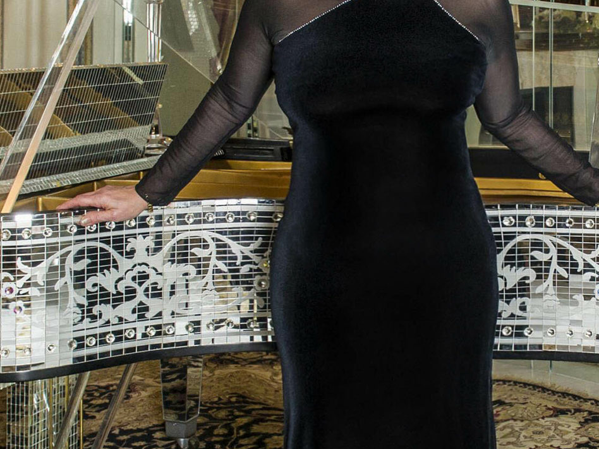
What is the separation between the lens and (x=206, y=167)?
3.46m

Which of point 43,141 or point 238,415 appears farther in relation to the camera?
point 238,415

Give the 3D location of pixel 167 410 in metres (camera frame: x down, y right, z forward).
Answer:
(0.61, -0.43, 4.01)

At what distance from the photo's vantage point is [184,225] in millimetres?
2305

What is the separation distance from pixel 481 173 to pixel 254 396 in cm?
145

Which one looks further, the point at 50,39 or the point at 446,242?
the point at 50,39

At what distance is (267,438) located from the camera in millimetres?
4027

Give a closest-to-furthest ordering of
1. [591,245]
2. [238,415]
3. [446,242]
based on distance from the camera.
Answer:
1. [446,242]
2. [591,245]
3. [238,415]

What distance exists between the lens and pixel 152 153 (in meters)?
3.21

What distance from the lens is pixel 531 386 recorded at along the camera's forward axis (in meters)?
4.67

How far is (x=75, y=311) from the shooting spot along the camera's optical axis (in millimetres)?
2198

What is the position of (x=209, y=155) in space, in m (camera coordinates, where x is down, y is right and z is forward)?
(-0.12, -0.16, 2.17)

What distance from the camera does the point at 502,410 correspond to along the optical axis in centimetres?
433

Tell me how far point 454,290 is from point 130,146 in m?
1.35

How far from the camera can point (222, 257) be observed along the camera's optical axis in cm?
233

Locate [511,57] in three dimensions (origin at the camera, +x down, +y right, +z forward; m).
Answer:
(-0.29, 0.36, 2.05)

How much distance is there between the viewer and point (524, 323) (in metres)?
2.31

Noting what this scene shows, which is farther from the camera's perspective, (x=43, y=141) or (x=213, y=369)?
(x=213, y=369)

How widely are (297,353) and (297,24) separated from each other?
1.74 feet

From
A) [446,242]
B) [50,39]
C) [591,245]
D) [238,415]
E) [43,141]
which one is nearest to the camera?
[446,242]

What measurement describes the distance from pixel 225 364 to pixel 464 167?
3174 millimetres

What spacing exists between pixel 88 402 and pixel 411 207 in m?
2.85

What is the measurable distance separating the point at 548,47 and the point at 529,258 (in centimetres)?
85
